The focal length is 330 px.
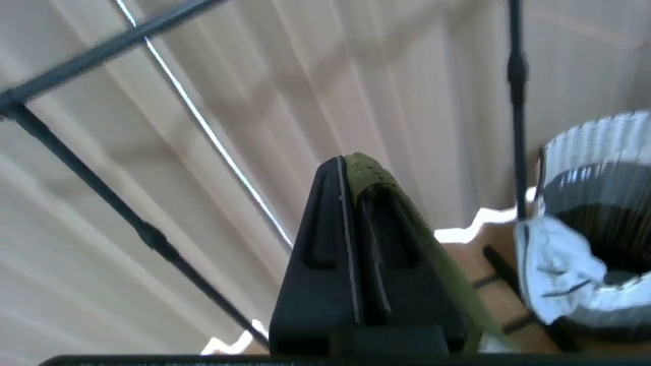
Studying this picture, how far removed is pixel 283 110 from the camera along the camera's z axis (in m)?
0.780

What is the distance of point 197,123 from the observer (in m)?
0.749

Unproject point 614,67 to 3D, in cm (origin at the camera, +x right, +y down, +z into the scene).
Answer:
(87.7, -34.8, 98.3)

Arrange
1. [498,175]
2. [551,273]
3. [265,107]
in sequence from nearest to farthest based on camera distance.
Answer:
1. [551,273]
2. [265,107]
3. [498,175]

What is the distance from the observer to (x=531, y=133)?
1.028 metres

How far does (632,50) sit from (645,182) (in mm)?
404

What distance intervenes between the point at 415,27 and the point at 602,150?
60.4 centimetres

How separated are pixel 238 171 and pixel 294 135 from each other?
0.169 m

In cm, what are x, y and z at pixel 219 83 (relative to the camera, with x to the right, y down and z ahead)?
(-22.5, -22.1, 73.0)

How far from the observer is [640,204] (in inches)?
35.73

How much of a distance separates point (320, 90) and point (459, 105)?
0.385m

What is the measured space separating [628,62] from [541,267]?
2.663ft

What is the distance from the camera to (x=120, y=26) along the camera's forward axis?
0.614 metres

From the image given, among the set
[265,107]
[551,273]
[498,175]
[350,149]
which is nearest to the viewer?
[551,273]

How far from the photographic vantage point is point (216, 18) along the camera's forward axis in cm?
65.7

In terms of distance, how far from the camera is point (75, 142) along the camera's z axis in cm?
70.7

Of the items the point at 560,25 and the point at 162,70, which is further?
the point at 560,25

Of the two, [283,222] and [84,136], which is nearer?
[84,136]

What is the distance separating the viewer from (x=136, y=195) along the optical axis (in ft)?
2.632

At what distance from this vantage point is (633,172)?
87.7 centimetres

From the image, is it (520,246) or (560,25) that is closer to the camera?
(520,246)

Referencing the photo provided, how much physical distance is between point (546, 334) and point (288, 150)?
884mm

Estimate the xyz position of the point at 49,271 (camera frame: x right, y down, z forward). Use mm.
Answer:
(-736, 238, 891)
